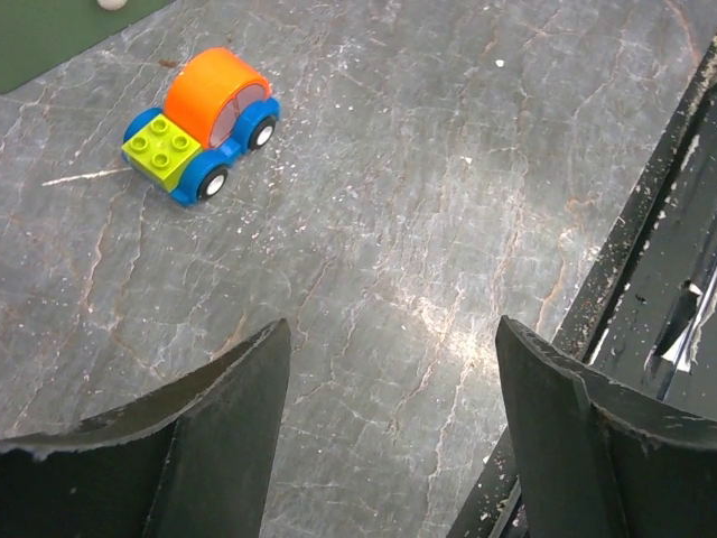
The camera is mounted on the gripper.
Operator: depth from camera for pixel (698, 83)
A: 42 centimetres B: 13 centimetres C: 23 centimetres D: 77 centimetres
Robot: A
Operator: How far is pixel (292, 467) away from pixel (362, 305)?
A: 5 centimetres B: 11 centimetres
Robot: B
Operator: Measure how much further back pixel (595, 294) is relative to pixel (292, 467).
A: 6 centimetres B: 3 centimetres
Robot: A
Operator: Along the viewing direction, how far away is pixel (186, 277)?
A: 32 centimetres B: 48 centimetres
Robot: A
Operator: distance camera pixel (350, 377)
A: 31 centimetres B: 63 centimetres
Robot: A
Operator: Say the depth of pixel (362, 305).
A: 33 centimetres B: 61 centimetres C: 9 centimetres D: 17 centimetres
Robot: A
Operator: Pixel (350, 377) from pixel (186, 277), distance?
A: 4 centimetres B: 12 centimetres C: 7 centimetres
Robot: B
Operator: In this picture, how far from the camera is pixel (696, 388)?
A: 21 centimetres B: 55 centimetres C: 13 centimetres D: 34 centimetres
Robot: D
